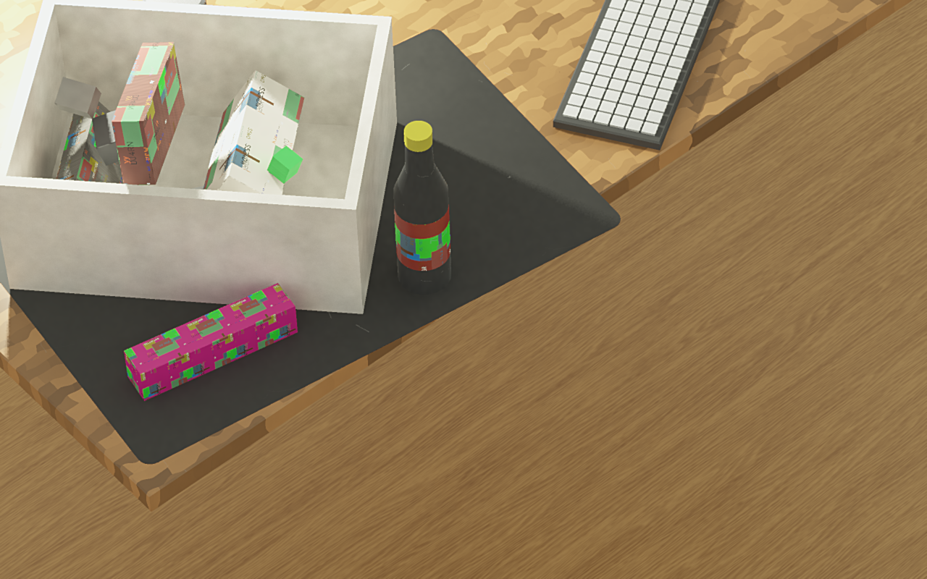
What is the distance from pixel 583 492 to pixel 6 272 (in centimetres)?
111.3

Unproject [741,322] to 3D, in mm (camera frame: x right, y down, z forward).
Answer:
(399, 47, 4781)

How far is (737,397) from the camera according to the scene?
4.688 m

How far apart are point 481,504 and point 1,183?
46.06 inches

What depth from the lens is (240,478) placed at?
15.126 feet

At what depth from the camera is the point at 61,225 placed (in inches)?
143.56

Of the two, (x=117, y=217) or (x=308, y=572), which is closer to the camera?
(x=117, y=217)

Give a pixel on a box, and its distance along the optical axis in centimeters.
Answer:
(148,113), 360.3 centimeters

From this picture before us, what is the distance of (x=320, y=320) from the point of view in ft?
12.123

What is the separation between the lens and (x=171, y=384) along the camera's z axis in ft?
11.902

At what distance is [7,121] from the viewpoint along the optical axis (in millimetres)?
3913

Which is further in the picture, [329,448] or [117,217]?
[329,448]

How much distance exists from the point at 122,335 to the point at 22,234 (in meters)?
0.156

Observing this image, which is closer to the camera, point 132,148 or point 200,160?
point 132,148

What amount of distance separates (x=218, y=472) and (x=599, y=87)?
99.8 centimetres

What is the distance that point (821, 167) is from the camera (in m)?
4.982

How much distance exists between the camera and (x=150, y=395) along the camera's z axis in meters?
3.621

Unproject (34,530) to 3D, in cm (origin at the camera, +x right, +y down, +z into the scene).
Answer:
(-58.8, 33.1, 455.8)
